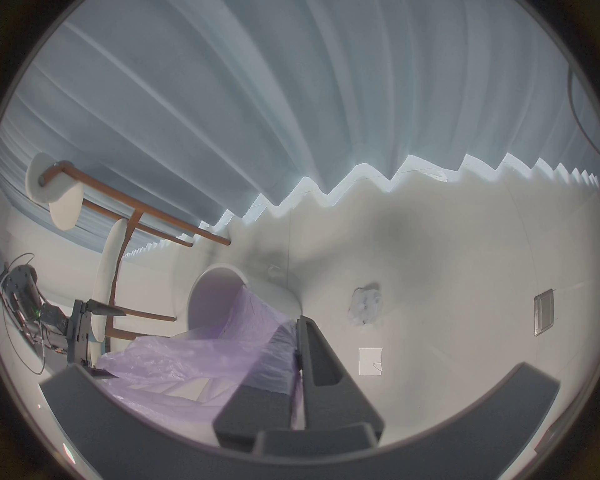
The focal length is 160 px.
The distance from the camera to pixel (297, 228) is 57 cm.
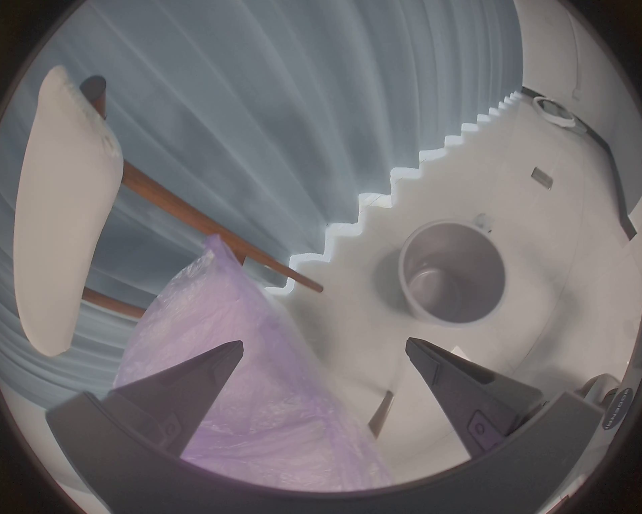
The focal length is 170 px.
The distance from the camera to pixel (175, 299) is 19 cm.
